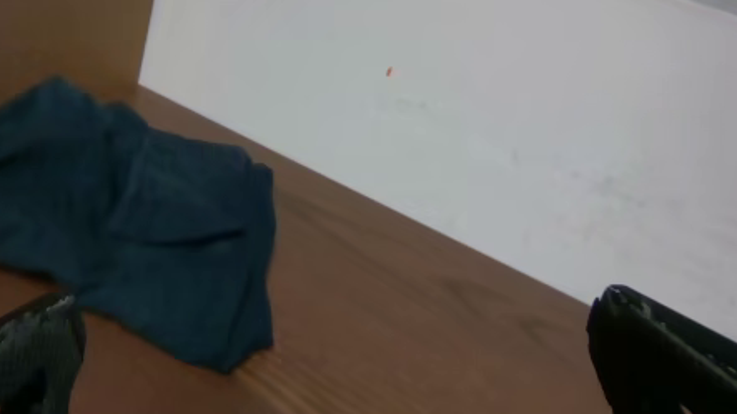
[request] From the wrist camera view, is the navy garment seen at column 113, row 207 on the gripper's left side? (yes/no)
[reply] yes
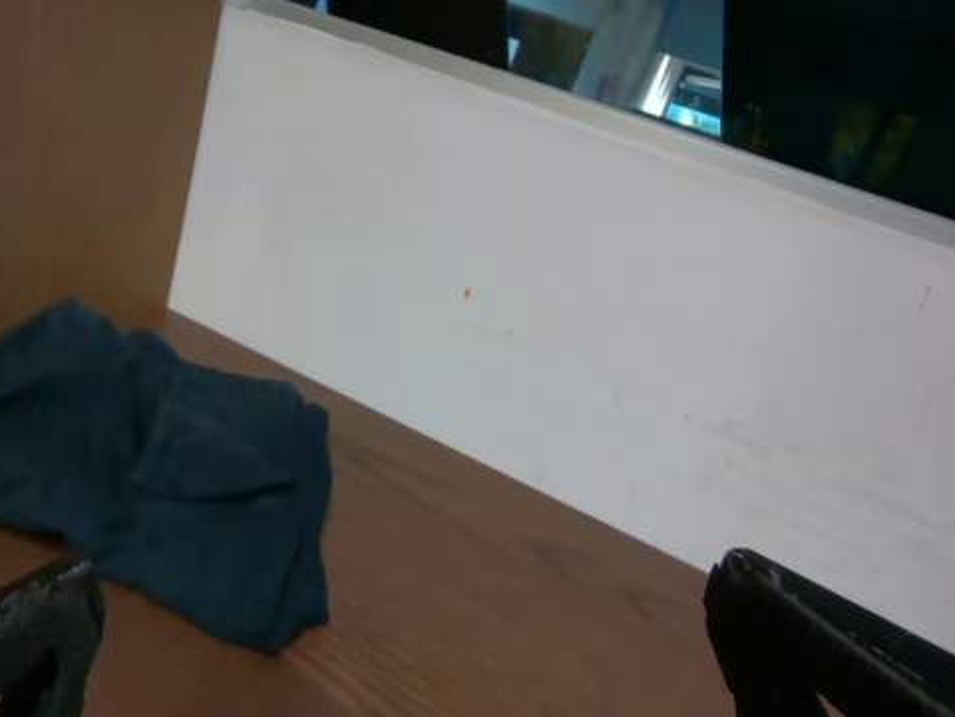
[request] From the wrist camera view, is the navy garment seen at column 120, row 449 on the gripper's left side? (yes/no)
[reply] yes
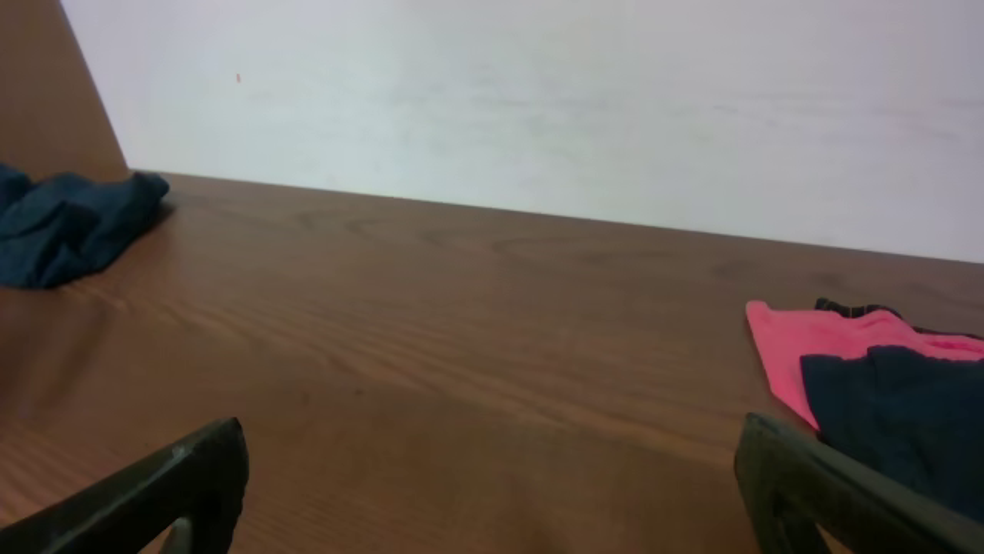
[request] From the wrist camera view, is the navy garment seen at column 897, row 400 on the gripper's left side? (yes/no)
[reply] no
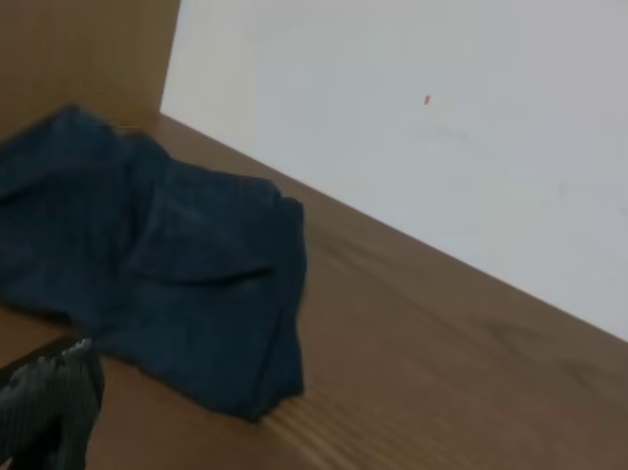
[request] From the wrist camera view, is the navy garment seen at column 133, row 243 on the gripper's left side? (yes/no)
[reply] yes
